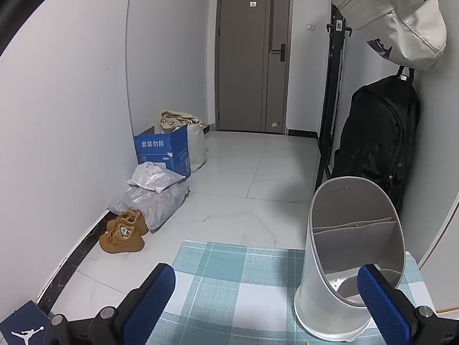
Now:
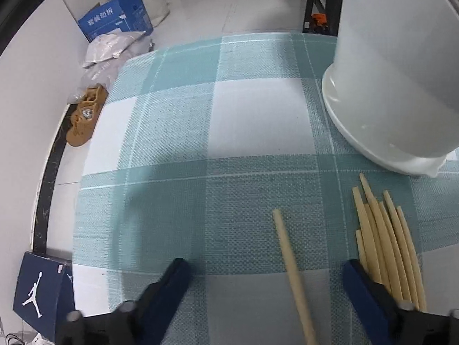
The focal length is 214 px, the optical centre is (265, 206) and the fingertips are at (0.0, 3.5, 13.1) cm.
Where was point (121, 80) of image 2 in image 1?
[182, 256]
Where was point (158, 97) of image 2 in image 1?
[207, 282]
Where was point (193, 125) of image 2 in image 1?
[226, 306]
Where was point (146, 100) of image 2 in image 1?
[199, 280]
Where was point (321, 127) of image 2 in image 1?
[291, 317]
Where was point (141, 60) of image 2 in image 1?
[196, 246]
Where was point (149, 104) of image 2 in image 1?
[201, 284]
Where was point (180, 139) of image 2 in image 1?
[219, 312]
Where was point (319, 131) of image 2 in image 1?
[290, 319]
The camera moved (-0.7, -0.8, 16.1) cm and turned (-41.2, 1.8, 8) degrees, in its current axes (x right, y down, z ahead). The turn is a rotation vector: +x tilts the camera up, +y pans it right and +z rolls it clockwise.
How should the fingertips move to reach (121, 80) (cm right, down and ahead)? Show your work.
Same point in image 1: (182, 256)
Lens distortion: too large to triangulate
Depth by eye ≈ 15.9 cm
Right of the camera ≈ -15.4 cm
Down from the camera ≈ -13.5 cm
Offset = (right, down, depth) - fingertips = (-15.4, -13.5, 15.9) - (0.0, 3.5, 13.1) = (-15.4, -17.0, 2.8) cm
If I closed now, would that point be between the fingertips? no
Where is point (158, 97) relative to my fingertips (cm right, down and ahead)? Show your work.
Same point in image 1: (207, 282)
Lens distortion: too large to triangulate
Depth by eye ≈ 15.0 cm
Right of the camera ≈ -9.2 cm
Down from the camera ≈ -9.4 cm
Offset = (right, down, depth) - fingertips = (-9.2, -9.4, 15.0) - (0.0, 3.5, 13.1) = (-9.2, -12.9, 1.9) cm
If I closed now, would that point be between the fingertips? no
